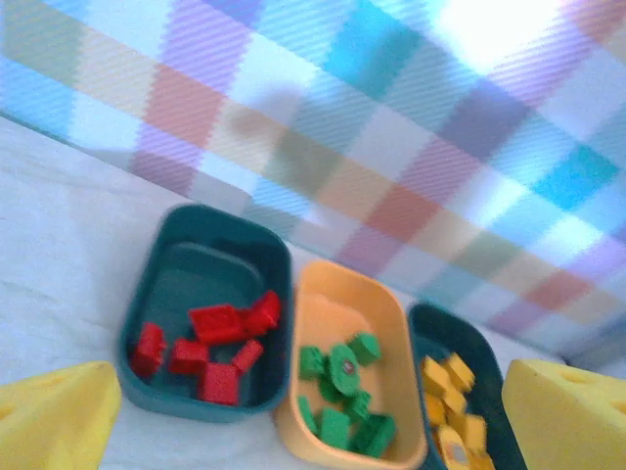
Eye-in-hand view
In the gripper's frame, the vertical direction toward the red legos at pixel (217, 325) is down.
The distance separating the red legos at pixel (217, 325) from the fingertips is 33.6 centimetres.
